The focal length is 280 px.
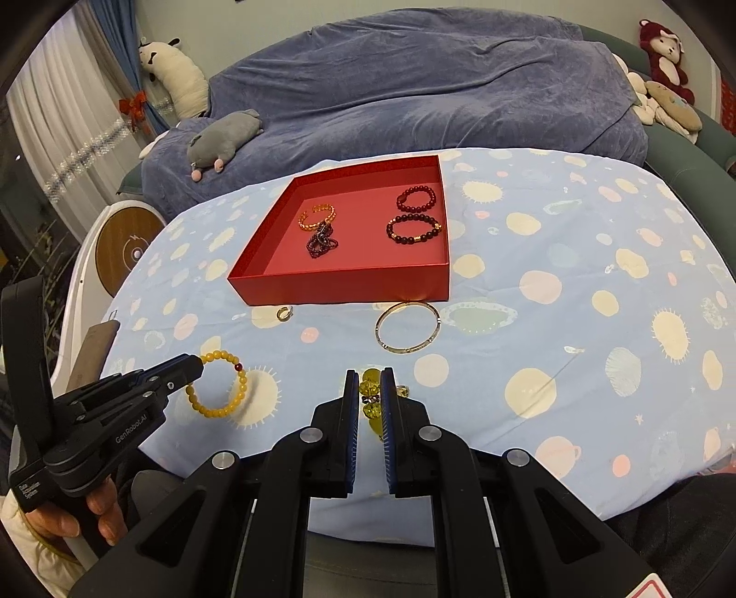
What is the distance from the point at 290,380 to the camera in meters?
0.260

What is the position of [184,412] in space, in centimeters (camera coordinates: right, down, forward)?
(-21.3, 11.8, 26.1)

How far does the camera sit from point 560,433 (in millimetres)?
169

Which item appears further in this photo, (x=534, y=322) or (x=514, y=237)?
(x=514, y=237)

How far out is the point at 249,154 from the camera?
0.967 metres

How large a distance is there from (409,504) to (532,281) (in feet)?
0.779

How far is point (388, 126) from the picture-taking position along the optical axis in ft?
2.689

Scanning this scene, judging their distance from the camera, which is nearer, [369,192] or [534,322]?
[534,322]

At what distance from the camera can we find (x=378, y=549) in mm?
156

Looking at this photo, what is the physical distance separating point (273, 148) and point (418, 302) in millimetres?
998

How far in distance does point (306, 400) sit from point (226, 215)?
0.486 m

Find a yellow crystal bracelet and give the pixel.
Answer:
(370,401)

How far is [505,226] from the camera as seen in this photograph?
12.50 inches

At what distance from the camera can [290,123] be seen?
44.70 inches

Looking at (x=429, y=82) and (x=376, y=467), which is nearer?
(x=376, y=467)

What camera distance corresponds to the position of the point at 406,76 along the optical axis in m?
0.939

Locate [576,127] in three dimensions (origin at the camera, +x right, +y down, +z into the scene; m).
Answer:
(0.728, -0.642, 0.648)

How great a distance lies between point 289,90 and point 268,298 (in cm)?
136.4
